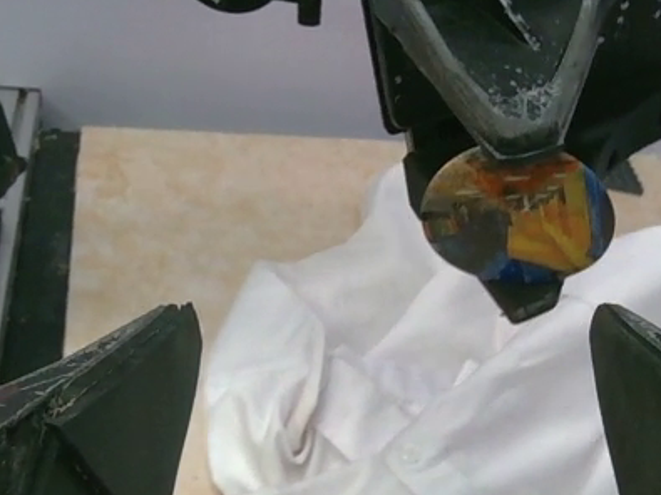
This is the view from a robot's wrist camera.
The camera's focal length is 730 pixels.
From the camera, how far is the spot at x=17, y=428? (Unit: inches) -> Around 3.5 in.
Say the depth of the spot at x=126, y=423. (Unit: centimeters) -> Somewhere near 11.6 cm.
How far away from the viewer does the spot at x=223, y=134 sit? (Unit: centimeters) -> Its depth is about 77.0 cm.
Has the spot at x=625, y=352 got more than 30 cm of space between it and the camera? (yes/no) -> no
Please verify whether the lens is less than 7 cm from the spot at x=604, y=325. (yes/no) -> no
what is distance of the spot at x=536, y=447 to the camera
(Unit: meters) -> 0.427 m or so.
